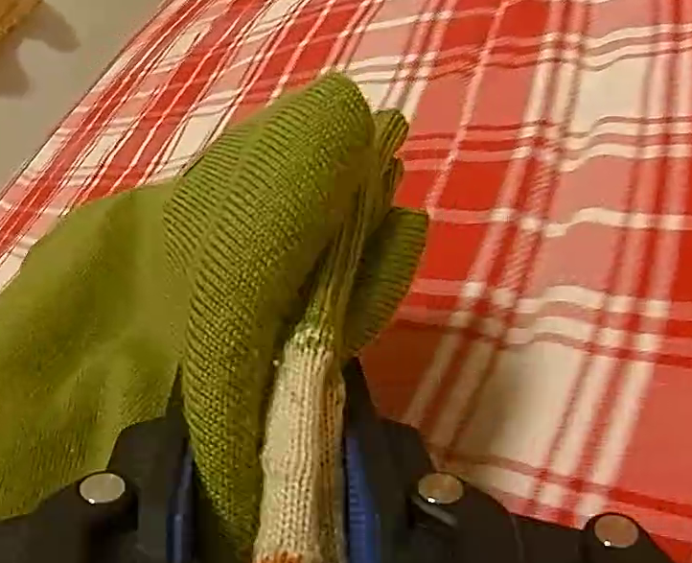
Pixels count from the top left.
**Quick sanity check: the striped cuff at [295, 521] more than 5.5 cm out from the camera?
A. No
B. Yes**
B

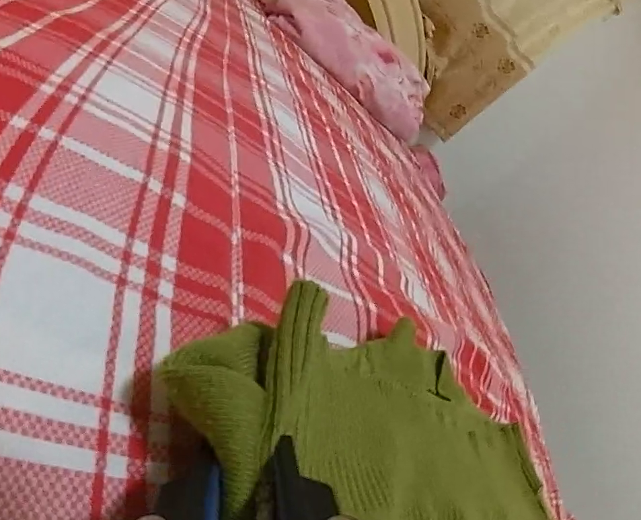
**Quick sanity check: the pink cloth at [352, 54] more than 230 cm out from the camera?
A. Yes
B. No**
B

